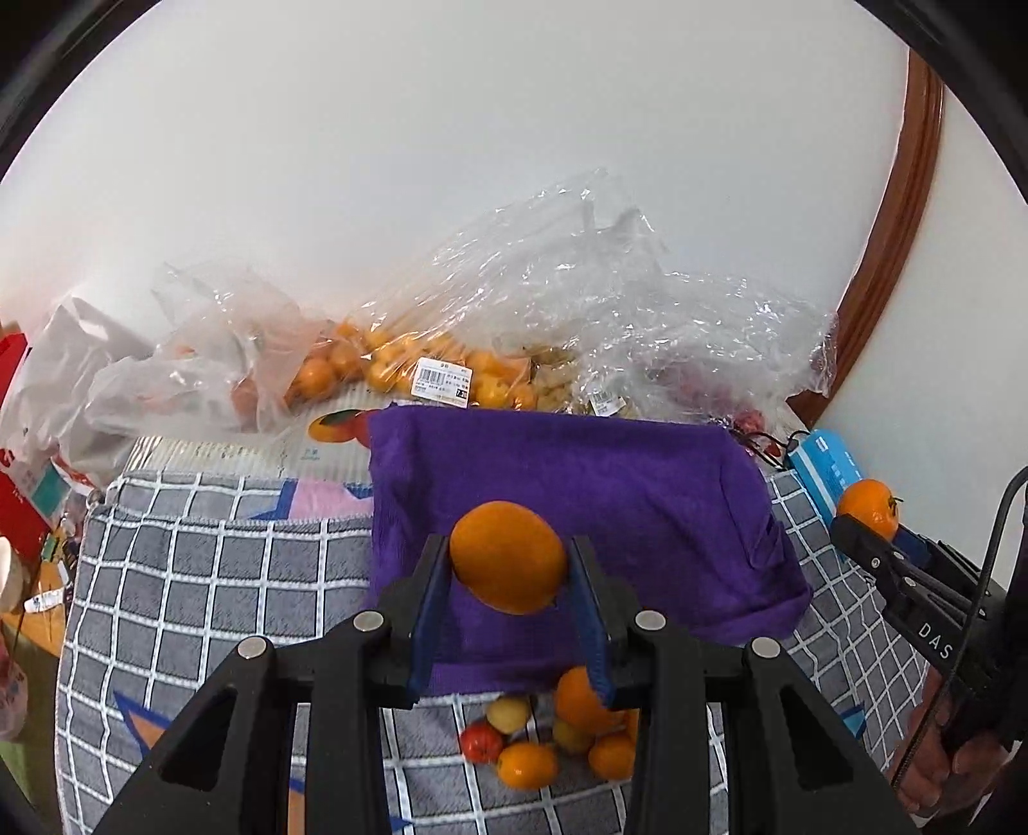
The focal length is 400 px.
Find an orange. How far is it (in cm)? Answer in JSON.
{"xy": [508, 557], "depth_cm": 10.7}
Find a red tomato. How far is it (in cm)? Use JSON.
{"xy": [480, 740], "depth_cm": 17.0}
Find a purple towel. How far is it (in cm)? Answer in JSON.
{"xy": [673, 505], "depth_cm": 33.4}
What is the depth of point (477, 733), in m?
0.175
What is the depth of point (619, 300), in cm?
35.0
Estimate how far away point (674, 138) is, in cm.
29.5
